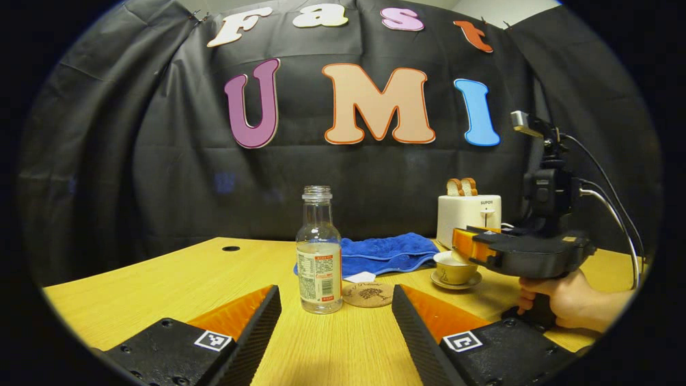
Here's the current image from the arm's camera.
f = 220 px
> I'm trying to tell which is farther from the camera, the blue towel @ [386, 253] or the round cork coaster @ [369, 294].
blue towel
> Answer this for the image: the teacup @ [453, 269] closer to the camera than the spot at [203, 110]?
yes
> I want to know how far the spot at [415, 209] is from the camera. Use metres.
0.650
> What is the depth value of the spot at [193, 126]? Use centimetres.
62.0
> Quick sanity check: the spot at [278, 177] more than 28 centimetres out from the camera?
yes
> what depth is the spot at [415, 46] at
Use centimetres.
59.8
